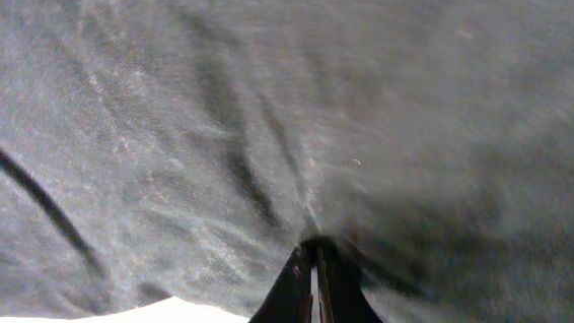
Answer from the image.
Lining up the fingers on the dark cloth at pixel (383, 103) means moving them 0.012 metres right and 0.051 metres up.
